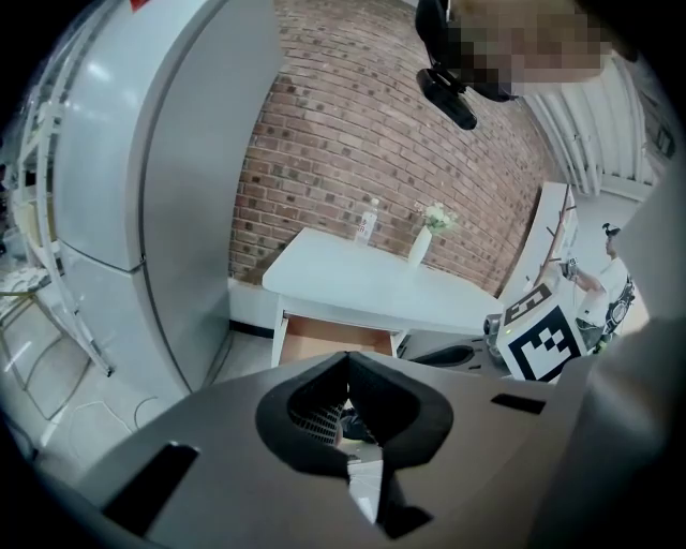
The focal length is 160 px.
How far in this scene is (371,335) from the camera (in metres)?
0.412

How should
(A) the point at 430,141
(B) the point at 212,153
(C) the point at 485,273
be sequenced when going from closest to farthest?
(B) the point at 212,153 → (A) the point at 430,141 → (C) the point at 485,273

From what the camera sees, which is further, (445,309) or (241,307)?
(241,307)

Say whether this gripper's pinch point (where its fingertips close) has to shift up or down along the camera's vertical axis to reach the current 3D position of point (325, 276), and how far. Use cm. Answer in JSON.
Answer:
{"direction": "up", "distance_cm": 5.0}

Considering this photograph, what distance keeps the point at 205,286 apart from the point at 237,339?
479 millimetres

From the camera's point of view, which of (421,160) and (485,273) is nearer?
(421,160)

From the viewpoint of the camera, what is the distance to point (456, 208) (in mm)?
828

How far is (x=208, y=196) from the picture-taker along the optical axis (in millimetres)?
399

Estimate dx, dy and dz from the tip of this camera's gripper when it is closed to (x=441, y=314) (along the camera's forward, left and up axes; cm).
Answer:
(24.6, -22.5, -4.4)

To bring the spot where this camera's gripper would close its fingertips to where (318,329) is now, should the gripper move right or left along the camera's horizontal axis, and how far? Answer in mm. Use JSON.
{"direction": "left", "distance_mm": 74}

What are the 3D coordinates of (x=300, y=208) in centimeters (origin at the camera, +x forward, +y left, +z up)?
(71.6, 20.9, 31.0)

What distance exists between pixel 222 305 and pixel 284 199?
61.2cm

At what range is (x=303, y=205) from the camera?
0.713m

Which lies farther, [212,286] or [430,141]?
[430,141]

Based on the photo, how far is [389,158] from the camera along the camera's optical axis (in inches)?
26.50

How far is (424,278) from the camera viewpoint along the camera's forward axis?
0.632m

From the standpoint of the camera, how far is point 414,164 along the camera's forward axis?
2.293 ft

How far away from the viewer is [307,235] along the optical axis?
0.598m

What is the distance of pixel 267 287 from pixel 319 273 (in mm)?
117

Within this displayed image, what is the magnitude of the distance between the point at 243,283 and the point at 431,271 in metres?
1.025

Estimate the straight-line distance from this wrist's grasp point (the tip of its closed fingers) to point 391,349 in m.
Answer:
0.331

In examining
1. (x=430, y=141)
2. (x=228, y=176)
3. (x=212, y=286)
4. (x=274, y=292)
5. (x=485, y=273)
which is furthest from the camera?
(x=485, y=273)

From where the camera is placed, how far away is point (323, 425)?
0.231 ft

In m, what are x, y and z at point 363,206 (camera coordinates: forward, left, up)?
(0.758, -0.091, 0.335)

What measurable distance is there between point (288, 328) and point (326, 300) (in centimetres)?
20.1

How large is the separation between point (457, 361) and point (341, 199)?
2.450 feet

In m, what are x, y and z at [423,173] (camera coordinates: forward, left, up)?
(0.722, -0.412, 0.533)
